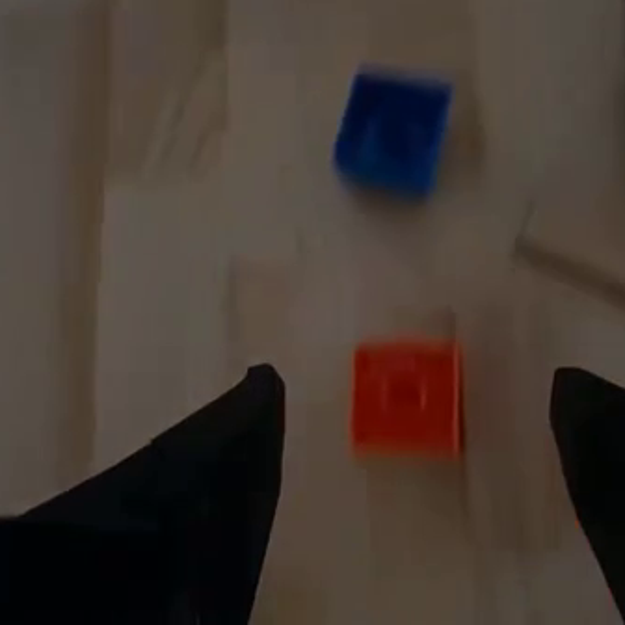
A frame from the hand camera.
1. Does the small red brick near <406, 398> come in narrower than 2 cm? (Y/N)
N
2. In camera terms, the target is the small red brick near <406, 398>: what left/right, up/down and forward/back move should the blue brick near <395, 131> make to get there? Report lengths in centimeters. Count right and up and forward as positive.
[0.3, -8.3, -1.6]
